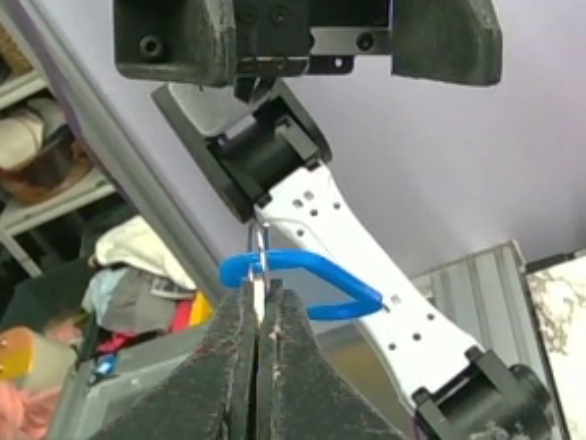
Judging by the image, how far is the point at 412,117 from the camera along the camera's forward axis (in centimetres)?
75.6

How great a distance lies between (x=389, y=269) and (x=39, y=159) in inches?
84.11

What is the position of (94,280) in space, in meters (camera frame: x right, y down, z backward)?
(-0.594, 0.179, -2.405)

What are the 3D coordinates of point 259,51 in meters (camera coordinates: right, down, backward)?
(-0.010, -0.052, -0.249)

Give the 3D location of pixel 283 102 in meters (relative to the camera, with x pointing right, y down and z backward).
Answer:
(-0.007, -0.091, -0.622)

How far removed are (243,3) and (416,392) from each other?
359 millimetres

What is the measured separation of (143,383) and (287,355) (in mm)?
886

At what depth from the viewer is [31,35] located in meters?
0.693

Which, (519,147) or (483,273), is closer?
(519,147)

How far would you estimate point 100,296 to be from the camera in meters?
2.332

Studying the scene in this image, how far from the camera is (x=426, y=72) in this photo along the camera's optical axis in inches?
8.80

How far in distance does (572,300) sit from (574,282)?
2.4 cm

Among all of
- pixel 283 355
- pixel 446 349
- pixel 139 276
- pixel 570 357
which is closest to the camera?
pixel 283 355

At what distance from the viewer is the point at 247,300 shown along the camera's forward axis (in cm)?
14.0

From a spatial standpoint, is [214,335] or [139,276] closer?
[214,335]

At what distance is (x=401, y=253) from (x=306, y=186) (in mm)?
282

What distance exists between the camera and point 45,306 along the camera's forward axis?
2658mm

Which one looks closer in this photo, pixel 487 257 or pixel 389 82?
pixel 389 82

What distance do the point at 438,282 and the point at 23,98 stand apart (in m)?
1.932

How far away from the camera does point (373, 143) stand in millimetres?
776

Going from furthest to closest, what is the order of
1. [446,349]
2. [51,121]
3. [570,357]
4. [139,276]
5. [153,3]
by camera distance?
[51,121]
[139,276]
[570,357]
[446,349]
[153,3]

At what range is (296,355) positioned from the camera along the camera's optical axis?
112 mm

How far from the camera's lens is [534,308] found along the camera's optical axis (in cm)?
76.1
